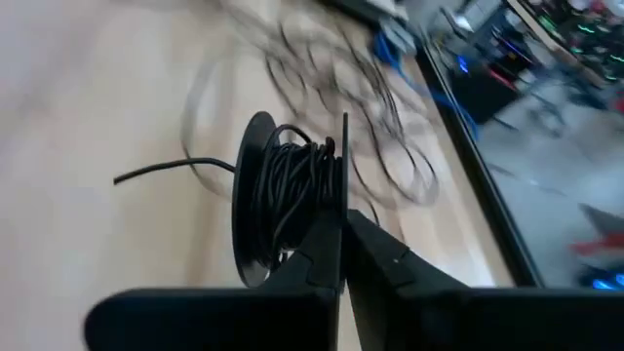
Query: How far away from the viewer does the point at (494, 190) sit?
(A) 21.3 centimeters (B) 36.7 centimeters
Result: B
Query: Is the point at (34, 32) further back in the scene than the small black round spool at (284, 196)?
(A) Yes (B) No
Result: A
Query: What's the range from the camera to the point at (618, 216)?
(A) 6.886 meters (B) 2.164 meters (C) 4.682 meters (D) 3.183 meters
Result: D
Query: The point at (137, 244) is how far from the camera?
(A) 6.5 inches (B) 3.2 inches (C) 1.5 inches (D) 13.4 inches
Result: A
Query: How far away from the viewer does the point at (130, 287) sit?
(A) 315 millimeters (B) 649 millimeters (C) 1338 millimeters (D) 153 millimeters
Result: D
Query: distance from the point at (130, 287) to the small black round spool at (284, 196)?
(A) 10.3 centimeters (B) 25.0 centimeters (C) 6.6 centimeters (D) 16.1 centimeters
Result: A
